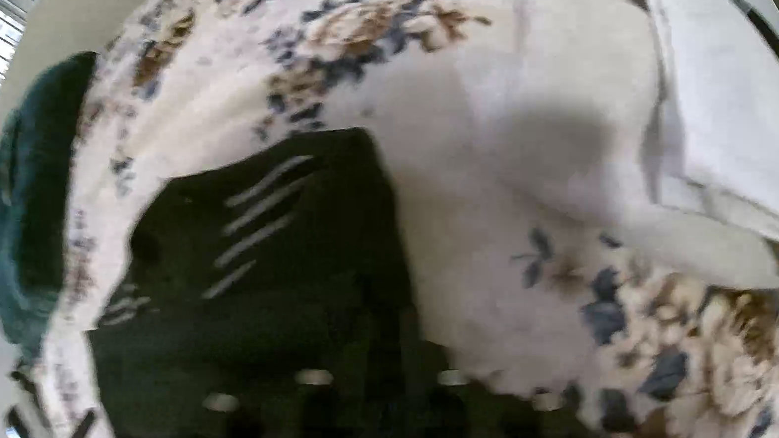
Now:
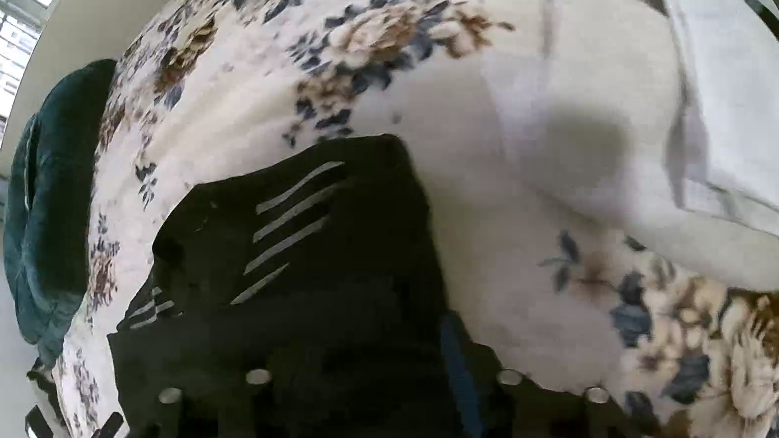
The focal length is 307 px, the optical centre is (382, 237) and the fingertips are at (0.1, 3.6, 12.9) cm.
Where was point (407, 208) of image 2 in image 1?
[374, 203]
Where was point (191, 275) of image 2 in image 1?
[165, 270]
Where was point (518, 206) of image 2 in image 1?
[488, 201]
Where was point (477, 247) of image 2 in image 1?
[447, 242]
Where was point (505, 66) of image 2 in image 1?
[479, 60]
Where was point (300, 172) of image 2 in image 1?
[270, 166]
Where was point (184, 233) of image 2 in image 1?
[159, 228]
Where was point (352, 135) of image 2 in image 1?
[322, 128]
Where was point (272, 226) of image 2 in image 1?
[242, 220]
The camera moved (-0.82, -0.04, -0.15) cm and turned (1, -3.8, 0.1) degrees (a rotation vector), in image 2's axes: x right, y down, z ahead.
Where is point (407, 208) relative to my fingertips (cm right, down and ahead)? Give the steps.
Same point in image 1: (374, 203)
Lens distortion: small
With the camera's turn undone = (374, 203) rotated by (-1, 3.8, -0.1) degrees = (394, 208)
Parallax in x = 394 - 407 = -13 px
Pixels from centre = 394 - 382 = 12 px
Depth = (focal length * move right - pixels from centre * move ahead) / parallax = (307 * (-0.82) - 12 * (-0.15)) / (-13) = (-251.74 - (-1.8)) / (-13) = -249.94 / (-13) = 19.2 cm
Right of the camera = (x - centre x) * depth / focal length = (407 - 382) * 19.2 / 307 = 1.6 cm
Down from the camera = (y - centre y) * depth / focal length = (208 - 237) * 19.2 / 307 = -1.8 cm
From the fingertips = (right, down, depth) - fingertips = (1.6, -1.8, 19.2) - (0.1, 3.6, 12.9) = (1.5, -5.4, 6.3) cm
Between the fingers? no
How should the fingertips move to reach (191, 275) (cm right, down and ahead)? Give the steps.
Same point in image 1: (165, 270)
Lens distortion: too large to triangulate
Depth by eye ~ 27.9 cm
Right of the camera ~ -20.4 cm
Down from the camera ~ 4.0 cm
From the fingertips = (right, down, depth) - fingertips = (-20.4, 4.0, 27.9) - (0.1, 3.6, 12.9) = (-20.5, 0.4, 15.0) cm
Between the fingers? no
